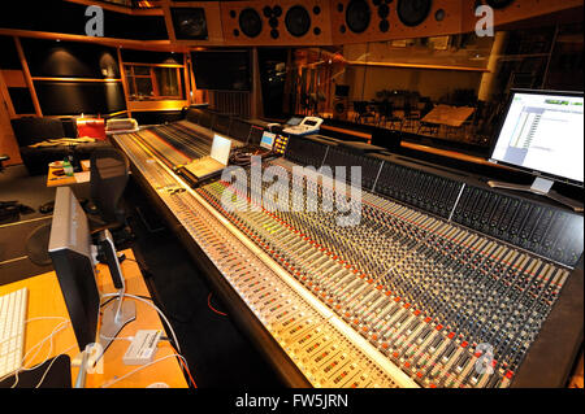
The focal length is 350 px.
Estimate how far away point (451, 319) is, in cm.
85.8
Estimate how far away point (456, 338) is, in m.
0.824
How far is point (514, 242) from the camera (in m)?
0.989
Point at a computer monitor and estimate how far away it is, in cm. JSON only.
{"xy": [82, 274], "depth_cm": 87.4}
